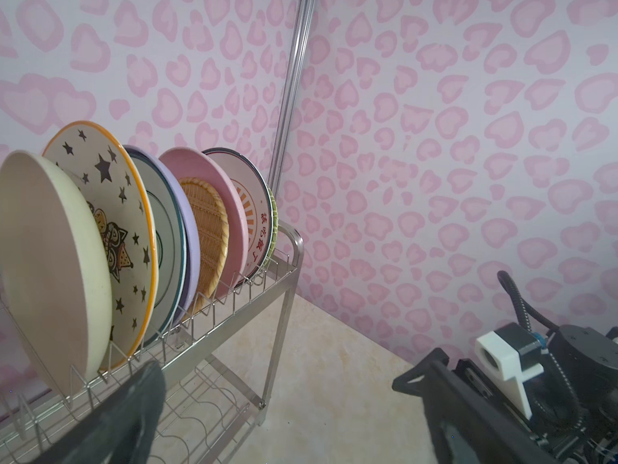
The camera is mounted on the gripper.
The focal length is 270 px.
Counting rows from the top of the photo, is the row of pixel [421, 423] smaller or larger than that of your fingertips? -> larger
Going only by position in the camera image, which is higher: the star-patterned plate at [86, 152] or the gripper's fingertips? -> the star-patterned plate at [86, 152]
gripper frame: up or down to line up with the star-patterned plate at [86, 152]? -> up
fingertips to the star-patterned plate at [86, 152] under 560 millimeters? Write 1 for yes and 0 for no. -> 1
